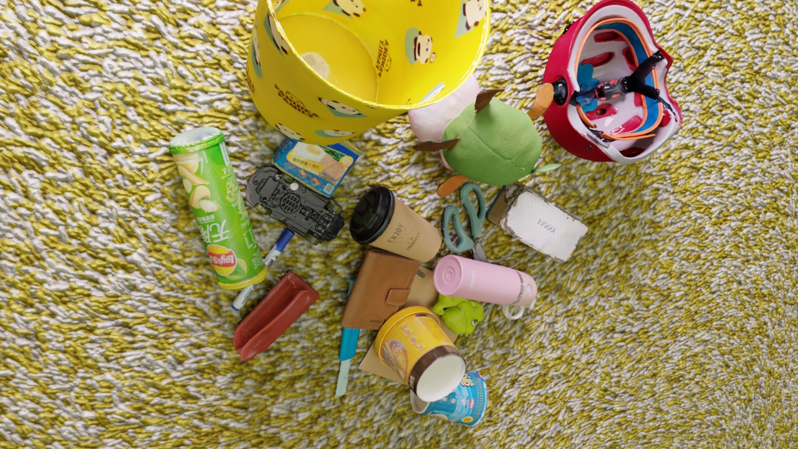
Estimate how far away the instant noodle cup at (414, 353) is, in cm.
92.1
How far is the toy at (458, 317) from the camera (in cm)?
98.2
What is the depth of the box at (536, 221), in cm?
97.7
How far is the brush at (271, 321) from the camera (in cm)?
85.5
